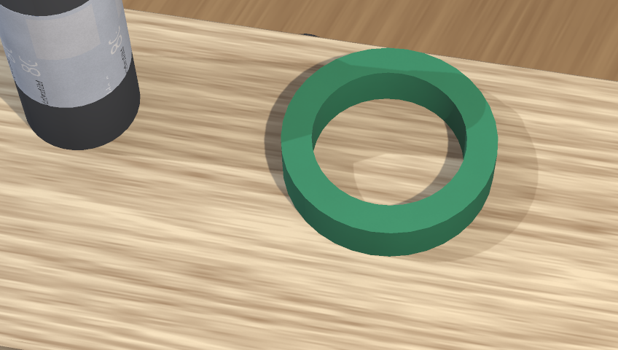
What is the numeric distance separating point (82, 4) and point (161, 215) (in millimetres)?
126

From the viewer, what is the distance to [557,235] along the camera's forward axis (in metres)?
0.766

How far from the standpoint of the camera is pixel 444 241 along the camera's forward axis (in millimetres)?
762

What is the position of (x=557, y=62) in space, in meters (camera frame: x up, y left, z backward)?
(0.081, -0.178, -1.124)

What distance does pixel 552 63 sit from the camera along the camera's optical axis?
112.4 centimetres

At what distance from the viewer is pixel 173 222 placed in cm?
77.2

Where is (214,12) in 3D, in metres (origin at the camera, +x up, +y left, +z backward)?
(0.119, 0.069, -1.151)

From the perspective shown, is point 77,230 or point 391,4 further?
point 391,4

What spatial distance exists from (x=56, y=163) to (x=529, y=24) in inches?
18.33

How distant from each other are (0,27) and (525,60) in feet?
1.647

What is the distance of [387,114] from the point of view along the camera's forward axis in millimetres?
802

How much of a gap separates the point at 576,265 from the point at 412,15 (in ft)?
1.393

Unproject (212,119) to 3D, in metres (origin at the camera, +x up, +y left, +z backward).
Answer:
(0.029, 0.049, -0.802)

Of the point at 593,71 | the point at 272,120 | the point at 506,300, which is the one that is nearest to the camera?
the point at 506,300

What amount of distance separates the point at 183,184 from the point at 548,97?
19.2cm

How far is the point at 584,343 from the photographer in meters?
0.737

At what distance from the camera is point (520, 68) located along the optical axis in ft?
2.674

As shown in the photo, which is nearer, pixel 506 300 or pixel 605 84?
pixel 506 300

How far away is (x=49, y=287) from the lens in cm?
75.5

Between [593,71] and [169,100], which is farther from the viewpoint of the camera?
[593,71]

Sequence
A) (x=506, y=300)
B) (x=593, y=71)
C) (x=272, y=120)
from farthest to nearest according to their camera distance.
1. (x=593, y=71)
2. (x=272, y=120)
3. (x=506, y=300)

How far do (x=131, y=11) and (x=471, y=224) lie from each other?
218mm

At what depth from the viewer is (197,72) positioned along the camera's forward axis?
817mm
